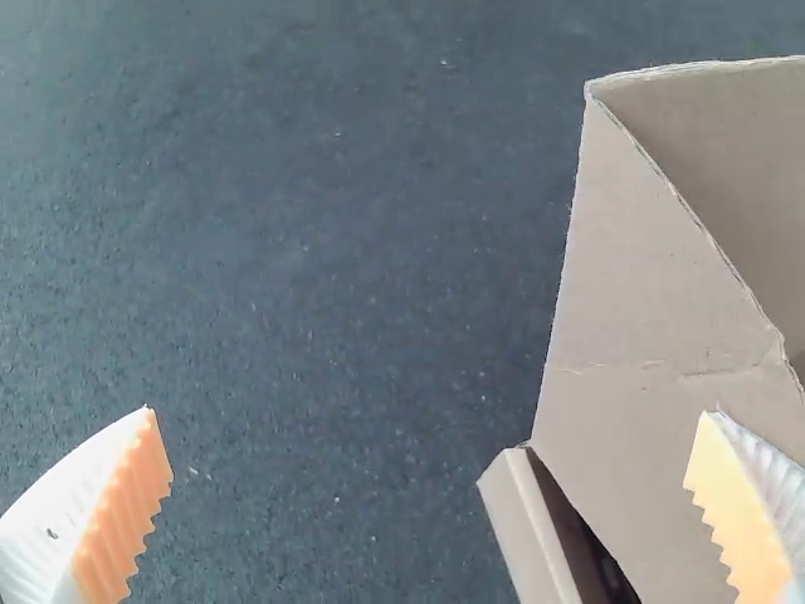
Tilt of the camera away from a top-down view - 22 degrees
